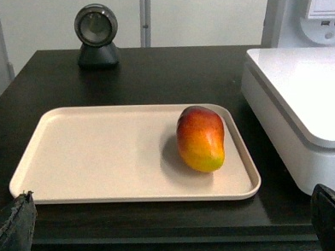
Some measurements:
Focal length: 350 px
1. What's the distance from the claw tips to the oval red-and-yellow mango at <202, 137>?
33.0 cm
2. How far across, left or right, is the flat beige tray at <90, 154> from the jaws?
left: 7.6 cm
3. How far is it, along the gripper's heading, from the fingertips to the flat beige tray at <90, 154>?
32.1 cm
